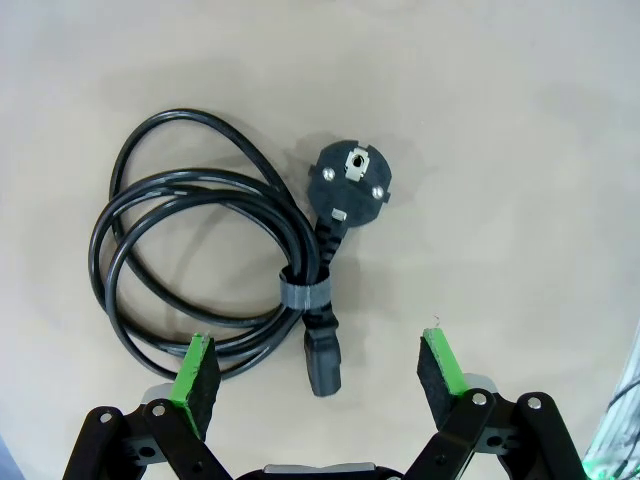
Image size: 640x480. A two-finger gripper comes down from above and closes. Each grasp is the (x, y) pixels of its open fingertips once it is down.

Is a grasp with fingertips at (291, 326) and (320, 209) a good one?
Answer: No

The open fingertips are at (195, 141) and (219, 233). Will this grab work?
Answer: Yes

